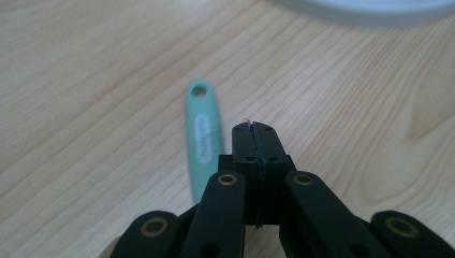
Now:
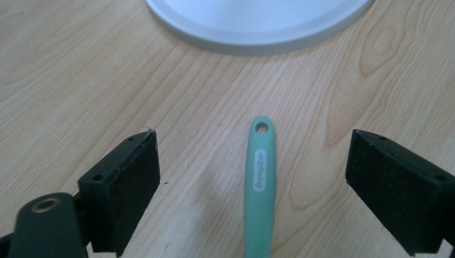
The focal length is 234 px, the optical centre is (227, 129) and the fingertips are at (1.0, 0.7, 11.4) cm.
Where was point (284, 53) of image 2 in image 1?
[371, 26]
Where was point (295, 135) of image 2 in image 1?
[374, 118]
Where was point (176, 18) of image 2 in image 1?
out of view
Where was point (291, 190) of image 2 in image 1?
[363, 178]
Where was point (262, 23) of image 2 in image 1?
out of view
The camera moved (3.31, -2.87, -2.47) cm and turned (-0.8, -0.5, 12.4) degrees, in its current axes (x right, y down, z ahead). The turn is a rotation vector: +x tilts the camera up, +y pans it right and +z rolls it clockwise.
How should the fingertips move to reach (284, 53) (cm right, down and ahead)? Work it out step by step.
In image 1: (371, 26)
Lens distortion: small
Without the rotation = (371, 26) rotated by (0.8, 0.5, -12.4) degrees = (349, -8)
Disparity in x = 349 - 284 = 65 px
Pixels from centre = 349 - 227 = 122 px
Depth = (focal length * move right - pixels from centre * move ahead) / disparity = (234 * 3.31 - 122 * (-2.47)) / 65 = (774.54 - (-301.34)) / 65 = 1075.88 / 65 = 16.6 cm
Right of the camera = (x - centre x) * depth / focal length = (284 - 227) * 16.6 / 234 = 4.0 cm
Down from the camera = (y - centre y) * depth / focal length = (53 - 129) * 16.6 / 234 = -5.4 cm
From the fingertips = (right, down, depth) - fingertips = (4.0, -5.4, 16.6) - (1.0, 0.7, 11.4) = (3.0, -6.1, 5.2) cm
Between the fingers? no
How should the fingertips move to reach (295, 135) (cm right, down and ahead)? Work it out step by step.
In image 1: (374, 118)
Lens distortion: small
Without the rotation = (374, 118) rotated by (0.8, 0.5, -12.4) degrees = (371, 83)
Disparity in x = 371 - 295 = 76 px
Pixels from centre = 371 - 227 = 144 px
Depth = (focal length * move right - pixels from centre * move ahead) / disparity = (234 * 3.31 - 144 * (-2.47)) / 76 = (774.54 - (-355.68)) / 76 = 1130.22 / 76 = 14.9 cm
Right of the camera = (x - centre x) * depth / focal length = (295 - 227) * 14.9 / 234 = 4.3 cm
Down from the camera = (y - centre y) * depth / focal length = (135 - 129) * 14.9 / 234 = 0.4 cm
From the fingertips = (right, down, depth) - fingertips = (4.3, 0.4, 14.9) - (1.0, 0.7, 11.4) = (3.3, -0.3, 3.5) cm
Between the fingers? no
